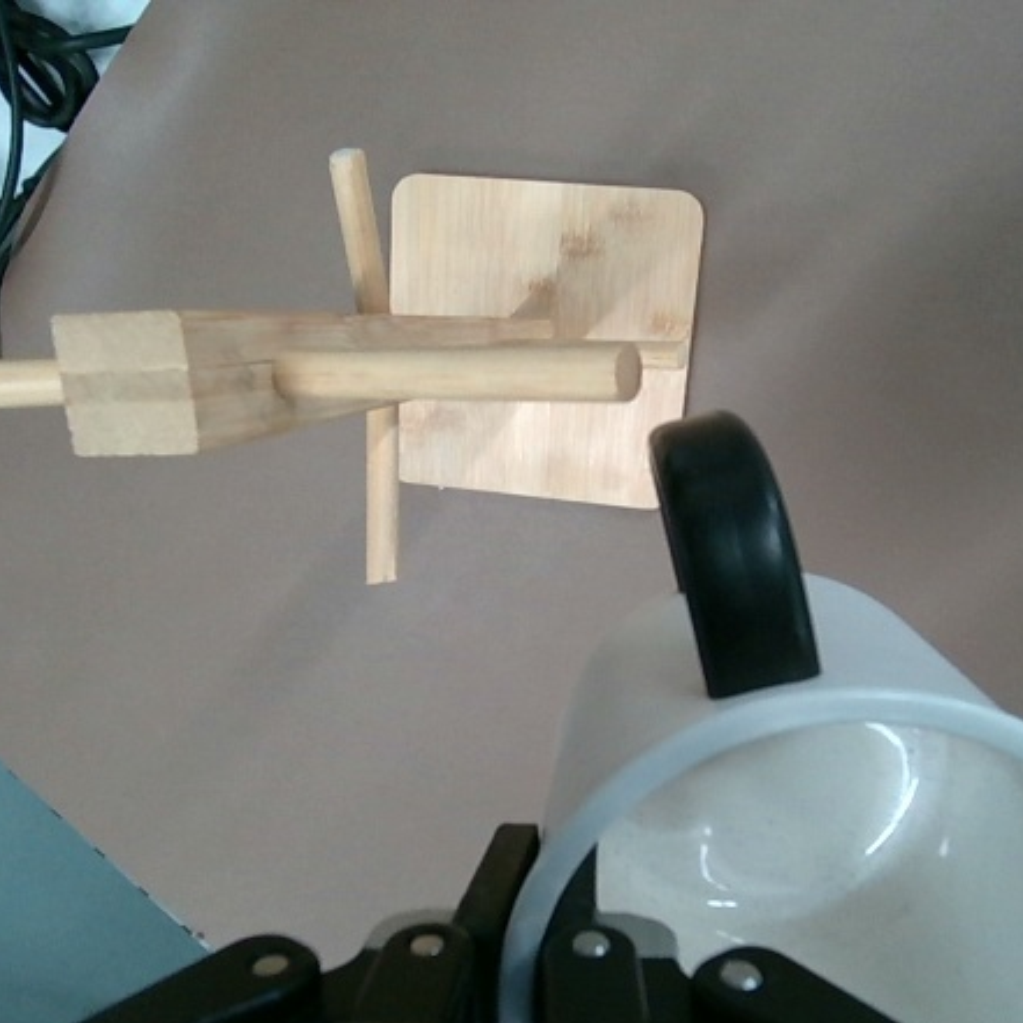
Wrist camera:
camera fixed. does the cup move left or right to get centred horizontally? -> left
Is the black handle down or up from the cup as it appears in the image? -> up
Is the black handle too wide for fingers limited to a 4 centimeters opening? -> no
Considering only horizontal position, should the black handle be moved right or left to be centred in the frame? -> left
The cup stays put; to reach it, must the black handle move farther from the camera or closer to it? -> farther
